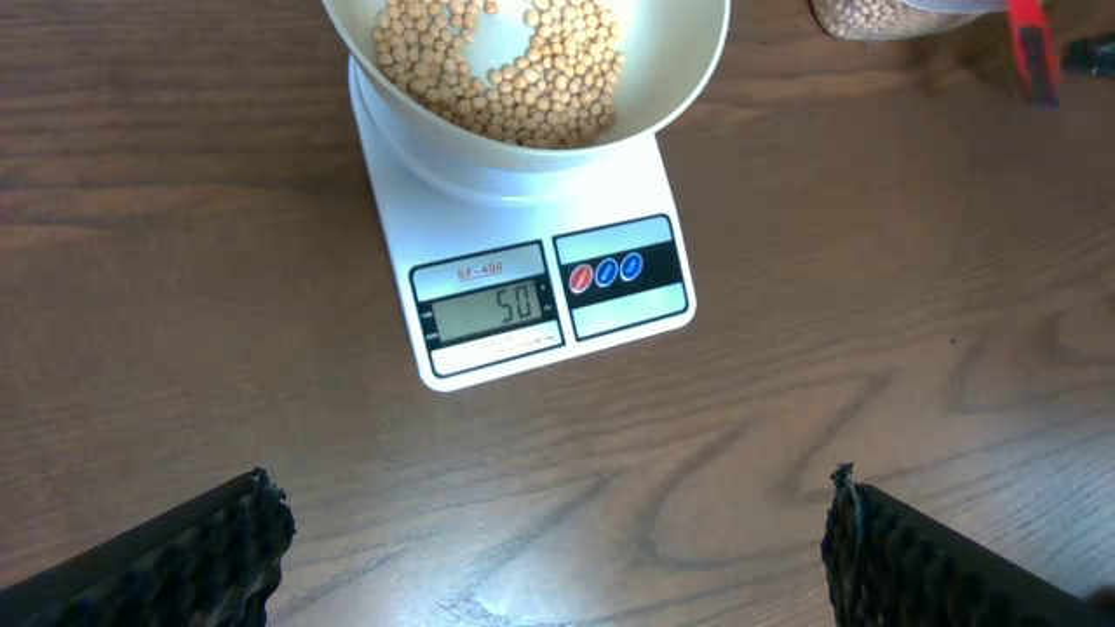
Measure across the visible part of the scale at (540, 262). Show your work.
True size ≈ 15.0 cm
Opposite edges: (384, 229), (661, 160)
Apparent size = √((661 − 384)² + (229 − 160)²) = 285 px
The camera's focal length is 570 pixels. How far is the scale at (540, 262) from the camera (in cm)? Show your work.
Distance = focal length × true size ÷ apparent size = 570 × 15.0 ÷ 285 = 30.0 cm
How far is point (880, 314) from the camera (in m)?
0.360
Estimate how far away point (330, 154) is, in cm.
28.5
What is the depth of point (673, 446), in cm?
31.2
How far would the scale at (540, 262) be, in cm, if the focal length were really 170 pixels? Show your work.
Distance = focal length × true size ÷ apparent size = 170 × 15.0 ÷ 285 = 8.9 cm
